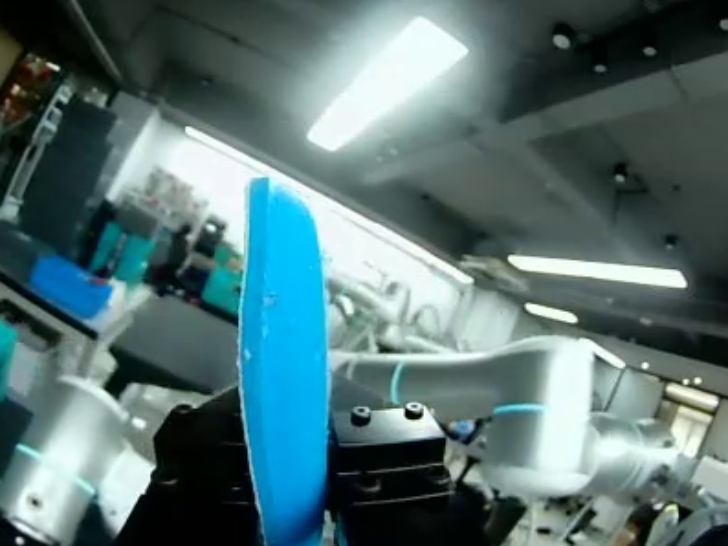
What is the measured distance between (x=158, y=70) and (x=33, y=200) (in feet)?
10.150

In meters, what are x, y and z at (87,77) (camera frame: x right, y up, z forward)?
(-3.105, 2.217, 3.173)

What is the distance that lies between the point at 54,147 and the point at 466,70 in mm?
2664

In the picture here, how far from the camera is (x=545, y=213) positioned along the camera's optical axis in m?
3.620

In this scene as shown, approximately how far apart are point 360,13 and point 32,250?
250.1 cm

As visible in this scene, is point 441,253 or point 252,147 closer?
point 252,147

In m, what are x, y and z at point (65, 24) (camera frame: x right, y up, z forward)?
(-3.103, 2.644, 2.560)

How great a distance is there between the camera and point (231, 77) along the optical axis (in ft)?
11.663

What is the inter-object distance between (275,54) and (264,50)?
0.114 m

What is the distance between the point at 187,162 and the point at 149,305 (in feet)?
8.554

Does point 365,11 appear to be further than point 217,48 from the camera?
No

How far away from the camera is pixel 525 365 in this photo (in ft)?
1.319

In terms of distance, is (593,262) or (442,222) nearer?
(593,262)

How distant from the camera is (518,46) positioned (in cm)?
200.7

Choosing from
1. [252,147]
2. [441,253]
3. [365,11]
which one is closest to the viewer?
[365,11]

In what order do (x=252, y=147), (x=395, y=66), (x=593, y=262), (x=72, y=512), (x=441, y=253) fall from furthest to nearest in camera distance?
(x=441, y=253) → (x=252, y=147) → (x=593, y=262) → (x=395, y=66) → (x=72, y=512)

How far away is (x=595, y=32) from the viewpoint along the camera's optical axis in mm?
1599

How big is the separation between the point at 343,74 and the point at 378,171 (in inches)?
47.71

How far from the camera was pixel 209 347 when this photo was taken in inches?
69.49

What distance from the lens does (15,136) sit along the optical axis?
2500 millimetres

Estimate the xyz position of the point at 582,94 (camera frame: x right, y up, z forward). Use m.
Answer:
(1.297, 0.955, 1.793)

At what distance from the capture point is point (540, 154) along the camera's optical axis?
2683 millimetres

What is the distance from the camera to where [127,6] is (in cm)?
261.9
